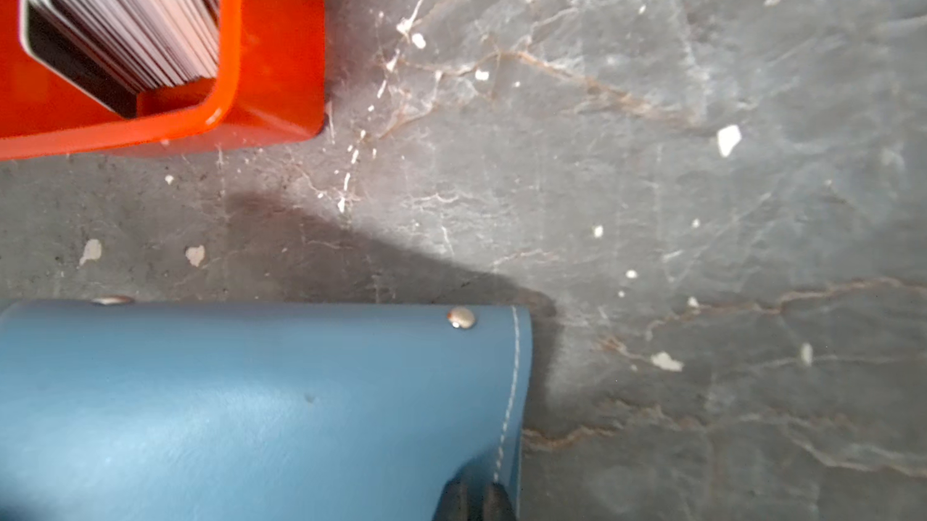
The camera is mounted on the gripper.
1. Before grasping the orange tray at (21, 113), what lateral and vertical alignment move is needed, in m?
0.126 left, 0.071 up
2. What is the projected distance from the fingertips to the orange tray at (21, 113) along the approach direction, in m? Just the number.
0.062
